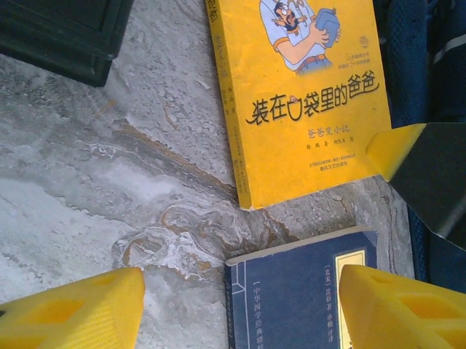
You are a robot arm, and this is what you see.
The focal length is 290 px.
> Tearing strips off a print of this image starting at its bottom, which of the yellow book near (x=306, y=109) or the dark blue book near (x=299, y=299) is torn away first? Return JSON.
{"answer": "the dark blue book"}
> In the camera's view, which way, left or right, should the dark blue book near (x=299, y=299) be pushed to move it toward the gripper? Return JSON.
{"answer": "left"}
